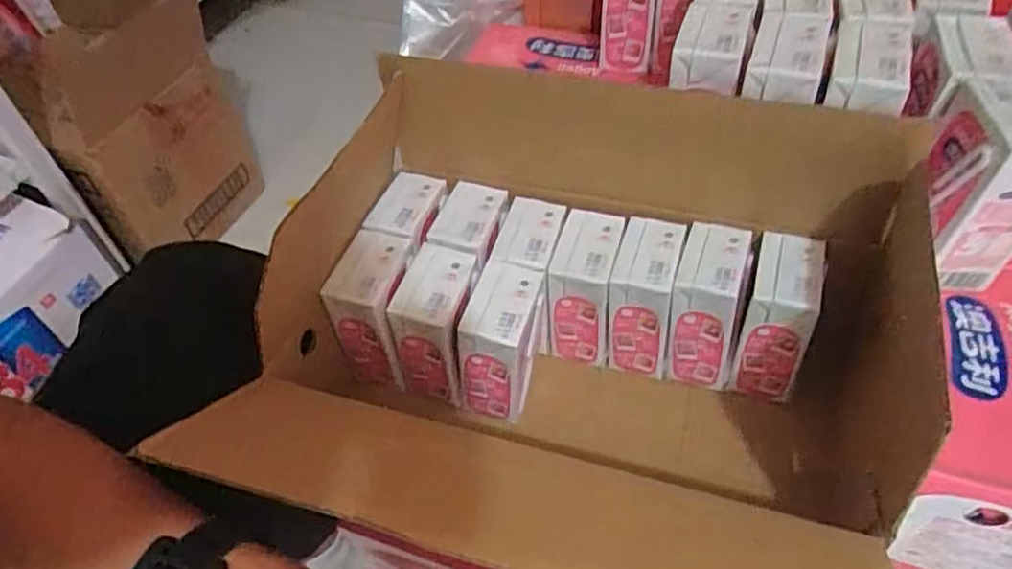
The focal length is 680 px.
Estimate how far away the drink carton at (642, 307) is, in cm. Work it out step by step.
Endpoints: (654, 218), (628, 372)
Actual size ≈ 11.5 cm
Size in the image = √((654 − 628)² + (372 − 218)²) = 156 px
Distance from the camera = focal length × actual size / size in the image = 680 × 11.5 / 156 = 50.1 cm
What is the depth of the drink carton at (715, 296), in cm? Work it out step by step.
Endpoints: (721, 225), (690, 383)
Actual size ≈ 11.7 cm
Size in the image = √((721 − 690)² + (383 − 225)²) = 161 px
Distance from the camera = focal length × actual size / size in the image = 680 × 11.7 / 161 = 49.4 cm
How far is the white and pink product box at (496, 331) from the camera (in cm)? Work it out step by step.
Endpoints: (516, 265), (479, 414)
Actual size ≈ 10.8 cm
Size in the image = √((516 − 479)² + (414 − 265)²) = 154 px
Distance from the camera = focal length × actual size / size in the image = 680 × 10.8 / 154 = 47.7 cm
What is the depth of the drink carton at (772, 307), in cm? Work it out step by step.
Endpoints: (799, 236), (763, 396)
Actual size ≈ 11.6 cm
Size in the image = √((799 − 763)² + (396 − 236)²) = 164 px
Distance from the camera = focal length × actual size / size in the image = 680 × 11.6 / 164 = 48.1 cm
